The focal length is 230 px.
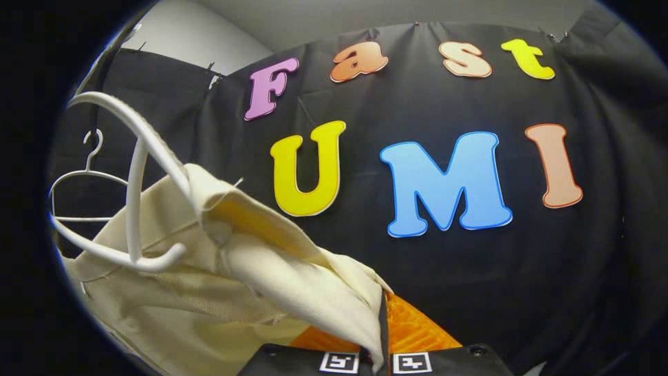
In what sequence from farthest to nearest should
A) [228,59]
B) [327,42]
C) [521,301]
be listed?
1. [228,59]
2. [327,42]
3. [521,301]

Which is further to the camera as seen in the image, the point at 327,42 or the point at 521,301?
the point at 327,42

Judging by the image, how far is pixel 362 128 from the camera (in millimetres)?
631

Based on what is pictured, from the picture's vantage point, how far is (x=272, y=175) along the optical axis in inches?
28.64

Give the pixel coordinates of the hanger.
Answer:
(134, 178)

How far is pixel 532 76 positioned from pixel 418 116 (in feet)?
1.67

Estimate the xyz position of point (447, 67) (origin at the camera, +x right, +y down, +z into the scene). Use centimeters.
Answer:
(35.8, -47.9, 57.0)

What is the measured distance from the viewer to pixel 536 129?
412mm

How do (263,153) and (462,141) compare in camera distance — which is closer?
(462,141)

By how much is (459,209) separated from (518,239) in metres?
0.19

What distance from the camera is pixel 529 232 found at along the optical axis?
38.5 centimetres

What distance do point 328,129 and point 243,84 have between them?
0.64 m

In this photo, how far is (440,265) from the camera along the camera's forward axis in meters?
0.47

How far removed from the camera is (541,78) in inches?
16.57

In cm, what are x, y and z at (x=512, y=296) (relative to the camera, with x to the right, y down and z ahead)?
(45.6, 32.9, 36.7)

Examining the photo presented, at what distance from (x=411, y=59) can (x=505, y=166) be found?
1.744ft

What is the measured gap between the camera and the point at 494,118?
47.6 centimetres

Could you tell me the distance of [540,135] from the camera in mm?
404
